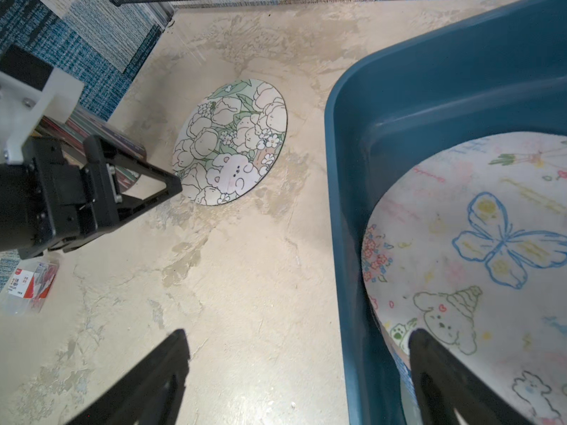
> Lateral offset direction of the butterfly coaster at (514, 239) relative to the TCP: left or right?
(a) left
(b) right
b
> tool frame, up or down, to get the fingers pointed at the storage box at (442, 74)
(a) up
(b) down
a
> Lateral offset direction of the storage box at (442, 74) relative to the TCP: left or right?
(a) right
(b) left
a
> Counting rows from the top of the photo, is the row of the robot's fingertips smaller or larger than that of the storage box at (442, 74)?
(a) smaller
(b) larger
b
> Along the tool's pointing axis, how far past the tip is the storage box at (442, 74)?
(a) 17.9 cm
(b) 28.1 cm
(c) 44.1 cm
a
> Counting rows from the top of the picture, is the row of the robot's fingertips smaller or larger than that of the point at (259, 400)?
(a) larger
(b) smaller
b
